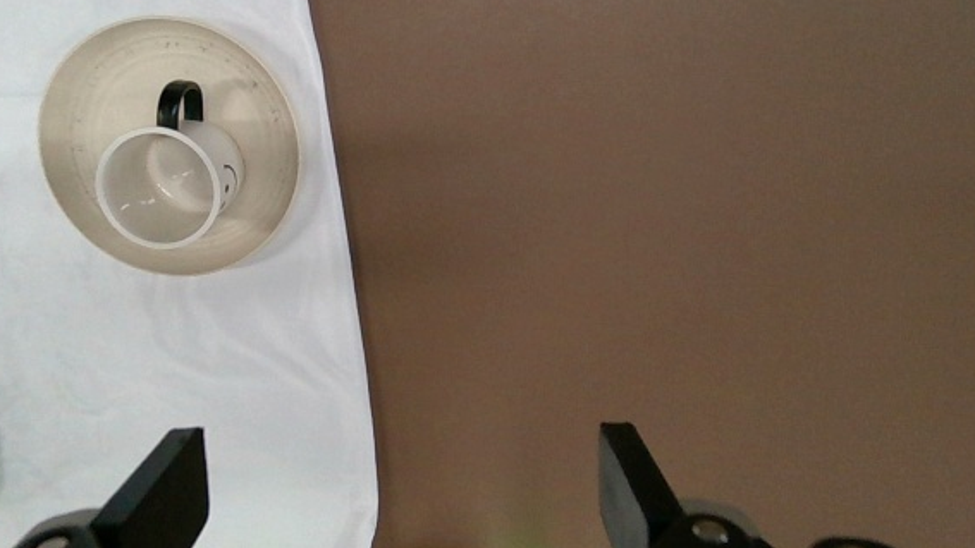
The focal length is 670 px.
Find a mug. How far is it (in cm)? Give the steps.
Position in the image: (171, 176)
Endpoints: (118, 231), (216, 128)
Size in pixels = sqrt((216 - 118)^2 + (231 - 128)^2) = 142 px
Real size ≈ 11.4 cm
Depth = focal length * real size / size in pixels = 670 * 11.4 / 142 = 53.8 cm
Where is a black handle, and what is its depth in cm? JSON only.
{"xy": [177, 93], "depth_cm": 52.2}
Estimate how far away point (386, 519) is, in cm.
68.8
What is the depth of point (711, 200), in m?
0.61
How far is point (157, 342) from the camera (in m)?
0.64
